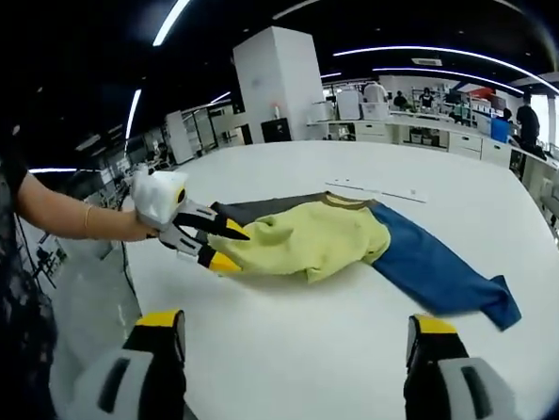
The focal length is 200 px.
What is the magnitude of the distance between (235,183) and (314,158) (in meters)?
0.358

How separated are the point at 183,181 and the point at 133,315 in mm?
287

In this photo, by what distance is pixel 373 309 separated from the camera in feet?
0.669

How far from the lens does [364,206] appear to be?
40.7 cm

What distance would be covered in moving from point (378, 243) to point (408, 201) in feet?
0.670

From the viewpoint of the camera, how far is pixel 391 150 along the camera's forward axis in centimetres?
79.8

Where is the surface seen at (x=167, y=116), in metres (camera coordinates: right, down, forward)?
(-3.554, -3.004, 5.077)

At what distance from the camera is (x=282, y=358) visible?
0.176m

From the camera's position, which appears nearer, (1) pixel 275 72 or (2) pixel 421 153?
(2) pixel 421 153

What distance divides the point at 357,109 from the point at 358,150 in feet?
5.297

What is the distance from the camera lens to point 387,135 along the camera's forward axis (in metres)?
1.949

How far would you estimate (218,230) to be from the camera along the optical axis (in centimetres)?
31.2

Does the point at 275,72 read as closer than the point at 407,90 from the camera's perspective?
Yes

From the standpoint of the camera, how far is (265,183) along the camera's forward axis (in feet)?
2.249

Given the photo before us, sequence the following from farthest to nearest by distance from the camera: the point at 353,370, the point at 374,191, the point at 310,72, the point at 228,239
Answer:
the point at 310,72 > the point at 374,191 > the point at 228,239 > the point at 353,370

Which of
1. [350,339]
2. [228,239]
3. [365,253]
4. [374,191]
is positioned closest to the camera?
[350,339]

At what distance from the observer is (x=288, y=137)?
2.683 metres

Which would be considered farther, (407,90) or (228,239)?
(407,90)

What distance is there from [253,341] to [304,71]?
11.011 ft

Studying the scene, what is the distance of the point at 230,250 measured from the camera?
0.304 meters

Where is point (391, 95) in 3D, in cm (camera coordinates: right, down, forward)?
(358.3, -388.8, 502.9)

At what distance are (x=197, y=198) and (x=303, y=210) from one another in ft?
1.541

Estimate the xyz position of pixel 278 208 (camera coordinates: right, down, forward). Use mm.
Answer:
(-3, -3, 489)
